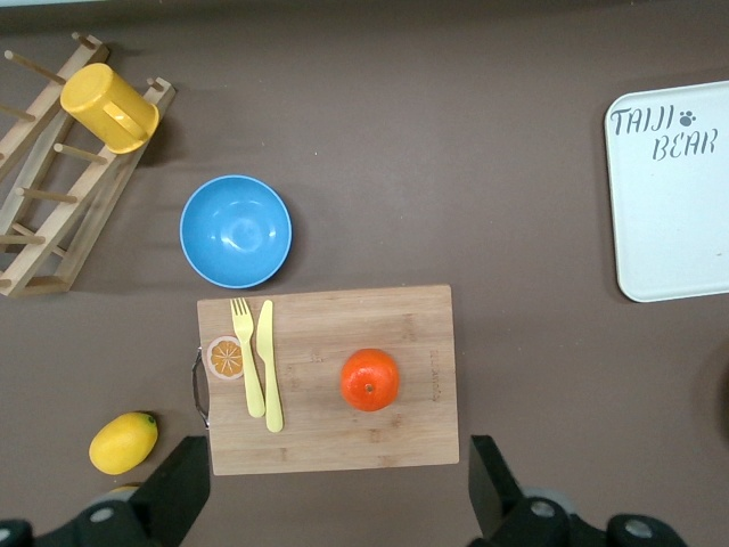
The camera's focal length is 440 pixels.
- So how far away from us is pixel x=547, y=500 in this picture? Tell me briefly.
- I'd estimate 0.106 m.
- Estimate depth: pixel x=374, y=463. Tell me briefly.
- Looks like 0.580 m.
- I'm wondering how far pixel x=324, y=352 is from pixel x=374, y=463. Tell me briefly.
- Around 0.161 m.
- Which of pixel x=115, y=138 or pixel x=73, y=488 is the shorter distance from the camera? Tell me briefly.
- Pixel x=115, y=138 is closest.
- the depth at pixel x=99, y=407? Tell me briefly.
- Its depth is about 0.596 m.
